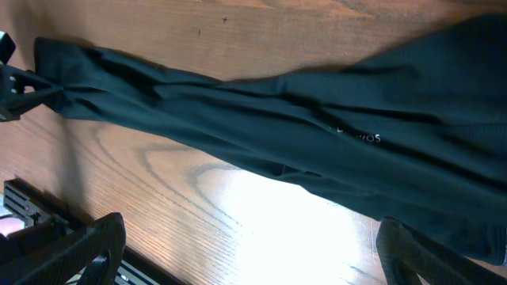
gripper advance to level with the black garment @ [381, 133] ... 14.2 cm.
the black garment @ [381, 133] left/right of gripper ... Right.
